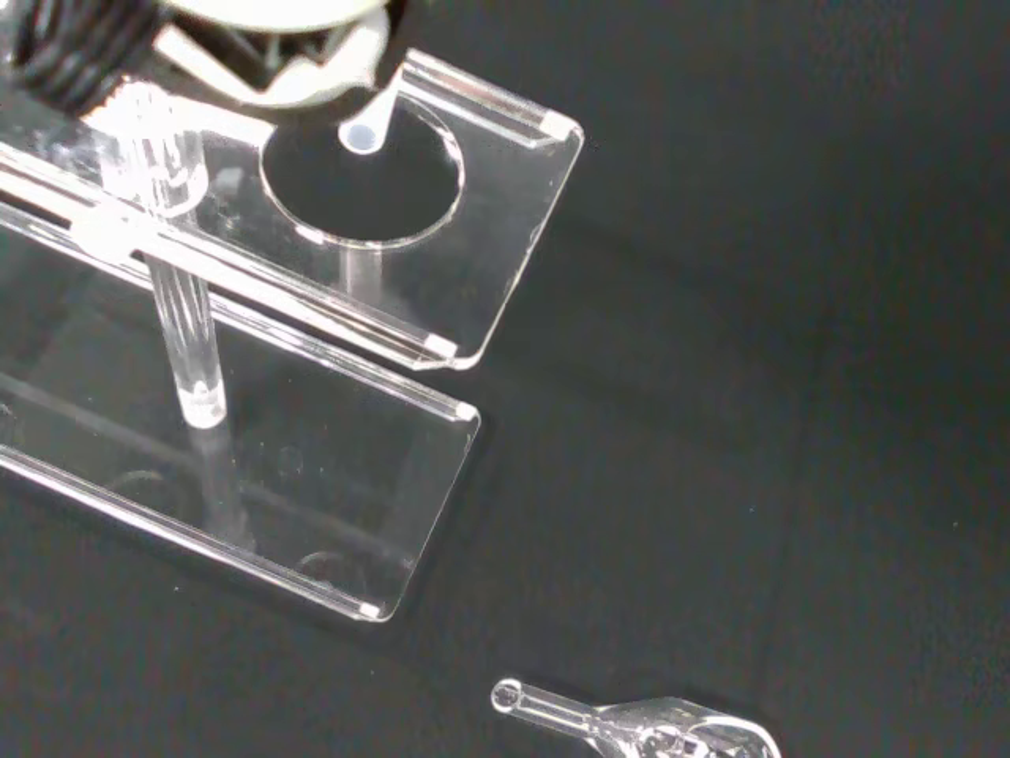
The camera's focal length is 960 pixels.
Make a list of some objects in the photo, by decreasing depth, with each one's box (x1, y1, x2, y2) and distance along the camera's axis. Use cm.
- clear glass tube: [492, 679, 597, 739], 35.2 cm
- clear acrylic rack: [0, 51, 582, 621], 28.8 cm
- clear glass tube: [88, 82, 227, 430], 20.6 cm

